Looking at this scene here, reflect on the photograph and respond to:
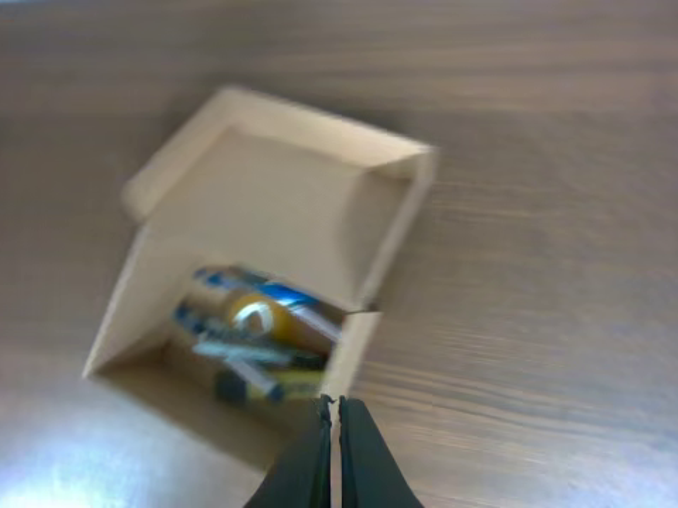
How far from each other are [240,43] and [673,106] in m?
0.411

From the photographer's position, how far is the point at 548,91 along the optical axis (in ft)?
1.321

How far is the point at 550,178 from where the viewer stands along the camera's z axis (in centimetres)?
39.4

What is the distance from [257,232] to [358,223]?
0.263 ft

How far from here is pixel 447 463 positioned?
0.388 meters

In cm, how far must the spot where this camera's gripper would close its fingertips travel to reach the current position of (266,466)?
27.5

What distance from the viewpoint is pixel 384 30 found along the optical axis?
1.467ft

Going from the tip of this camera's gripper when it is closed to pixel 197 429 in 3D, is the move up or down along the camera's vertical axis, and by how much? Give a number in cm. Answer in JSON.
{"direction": "down", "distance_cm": 10.2}

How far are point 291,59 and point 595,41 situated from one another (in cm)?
28.2

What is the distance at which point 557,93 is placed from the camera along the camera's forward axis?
0.401 meters

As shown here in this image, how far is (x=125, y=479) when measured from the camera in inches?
18.07

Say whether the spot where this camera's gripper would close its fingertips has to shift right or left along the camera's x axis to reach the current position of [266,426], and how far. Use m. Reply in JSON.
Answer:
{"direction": "left", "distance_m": 0.066}

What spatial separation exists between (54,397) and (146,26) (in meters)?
0.427

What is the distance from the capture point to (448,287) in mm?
405

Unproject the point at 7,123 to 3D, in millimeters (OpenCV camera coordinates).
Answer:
(-408, -161, 557)

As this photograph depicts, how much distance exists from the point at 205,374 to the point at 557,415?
0.317 meters

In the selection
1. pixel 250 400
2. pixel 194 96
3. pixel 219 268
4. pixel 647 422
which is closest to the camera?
pixel 647 422

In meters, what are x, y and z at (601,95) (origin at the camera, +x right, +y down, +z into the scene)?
(0.226, -0.137, 0.392)

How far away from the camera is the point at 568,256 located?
38.4 cm

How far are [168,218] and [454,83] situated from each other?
0.282 meters

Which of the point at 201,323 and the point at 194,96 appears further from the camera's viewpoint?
the point at 194,96

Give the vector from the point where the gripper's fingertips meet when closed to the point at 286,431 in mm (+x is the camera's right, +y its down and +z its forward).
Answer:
(-48, 128, 325)

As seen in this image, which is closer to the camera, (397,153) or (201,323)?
(397,153)

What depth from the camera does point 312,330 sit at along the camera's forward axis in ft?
1.407

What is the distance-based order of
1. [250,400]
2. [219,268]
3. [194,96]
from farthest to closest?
[194,96] > [219,268] > [250,400]

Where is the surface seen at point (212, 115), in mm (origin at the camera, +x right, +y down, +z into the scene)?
(-118, -130, 425)

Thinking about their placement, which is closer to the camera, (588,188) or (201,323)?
(588,188)
